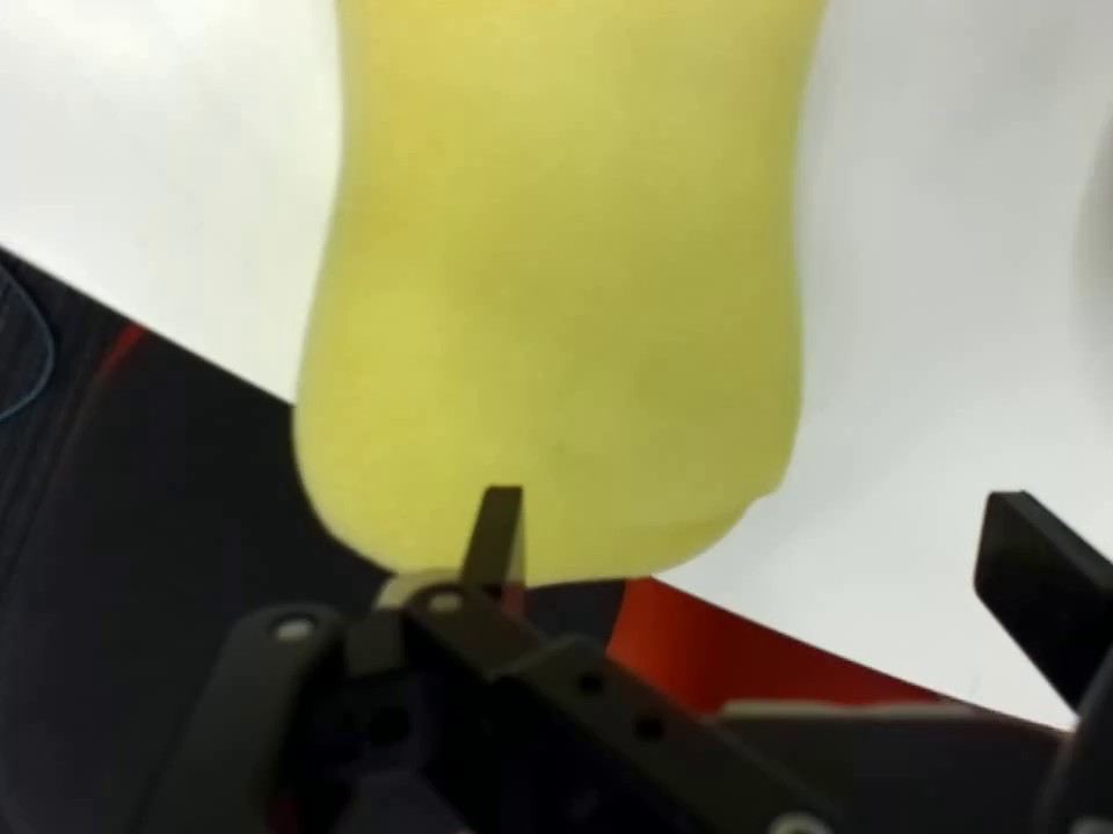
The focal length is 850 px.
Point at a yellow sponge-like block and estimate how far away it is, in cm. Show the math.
Location: (554, 345)
Edge pixels: (324, 270), (796, 298)
Size in the image = sqrt((796 - 324)^2 + (298 - 270)^2) = 473 px
Physical size: about 10.8 cm
Depth = focal length * physical size / size in the image = 850 * 10.8 / 473 = 19.4 cm
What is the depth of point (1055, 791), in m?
0.073
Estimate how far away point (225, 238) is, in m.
0.234
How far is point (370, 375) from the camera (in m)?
0.183
